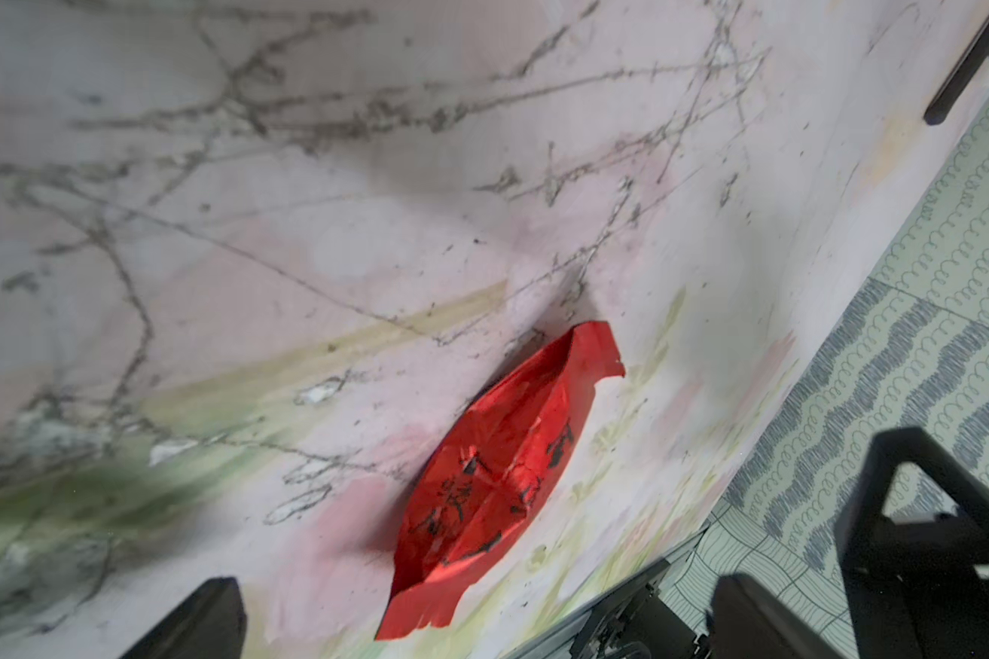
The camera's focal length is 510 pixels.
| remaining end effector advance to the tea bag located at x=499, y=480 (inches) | 1.7 |
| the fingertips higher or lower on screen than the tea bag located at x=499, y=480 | lower |
